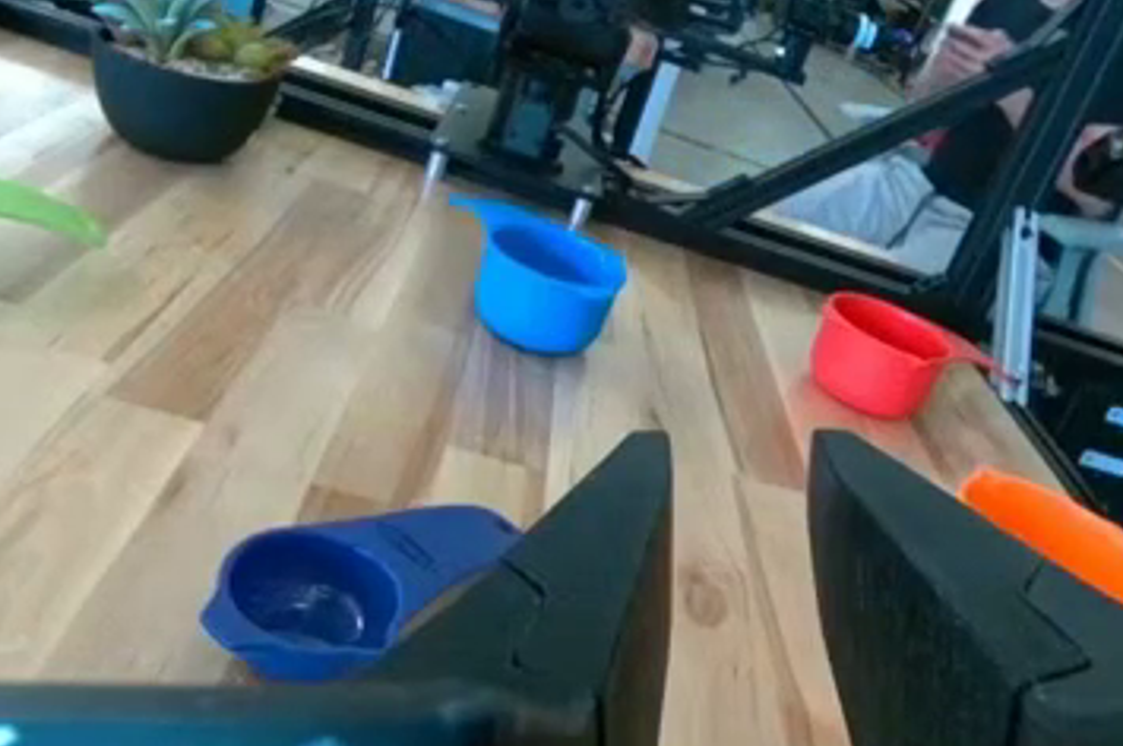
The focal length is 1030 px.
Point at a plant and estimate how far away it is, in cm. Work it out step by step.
Position in the image: (156, 11)
Edge pixels: (93, 12), (207, 12)
Size in pixels = 207 - 93 = 114 px
Physical size ≈ 6.0 cm
Depth = focal length × physical size / size in pixels = 1030 × 6.0 / 114 = 54.2 cm
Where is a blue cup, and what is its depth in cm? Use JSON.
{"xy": [548, 276], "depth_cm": 57.3}
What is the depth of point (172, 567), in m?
0.317
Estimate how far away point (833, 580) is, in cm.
9.4
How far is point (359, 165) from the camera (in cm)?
69.6
